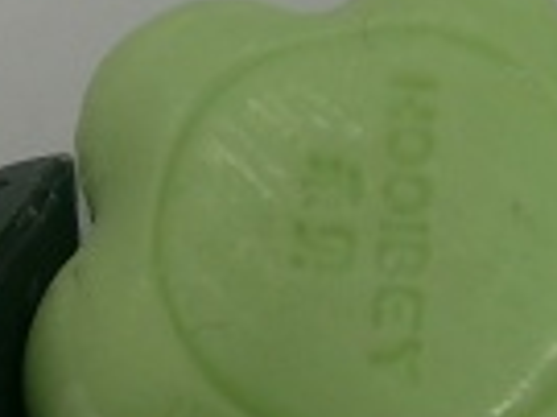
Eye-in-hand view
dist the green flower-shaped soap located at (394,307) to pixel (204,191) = 16 millimetres.
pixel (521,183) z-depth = 62 millimetres.
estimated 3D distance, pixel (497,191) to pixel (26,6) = 85 millimetres.
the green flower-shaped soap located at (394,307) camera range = 60 millimetres.
